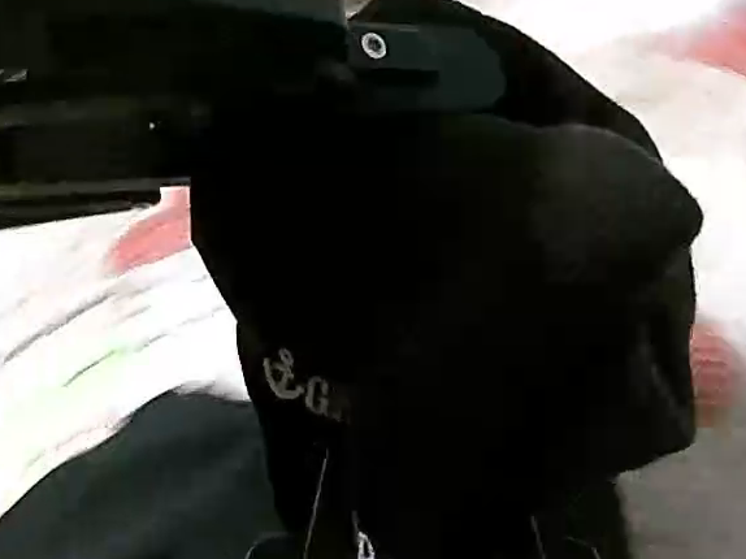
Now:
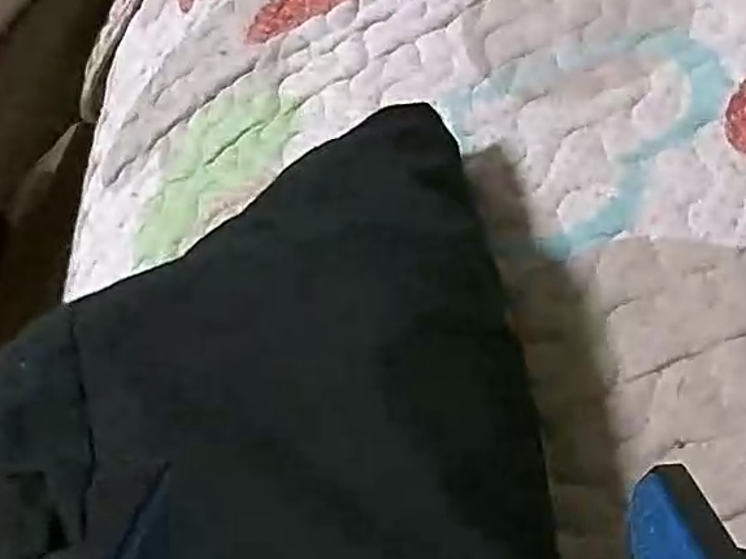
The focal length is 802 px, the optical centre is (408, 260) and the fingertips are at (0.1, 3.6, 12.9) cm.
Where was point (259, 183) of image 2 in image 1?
[113, 415]
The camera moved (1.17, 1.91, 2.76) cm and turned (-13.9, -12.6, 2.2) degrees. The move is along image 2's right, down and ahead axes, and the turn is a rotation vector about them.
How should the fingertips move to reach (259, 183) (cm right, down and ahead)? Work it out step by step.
Same point in image 1: (113, 415)
Lens distortion: too large to triangulate
Estimated depth ≈ 32.6 cm
Right of the camera ≈ -6.2 cm
Down from the camera ≈ -3.2 cm
Offset = (right, down, depth) - fingertips = (-6.2, -3.2, 32.6) - (0.1, 3.6, 12.9) = (-6.3, -6.8, 19.7) cm
Between the fingers? no
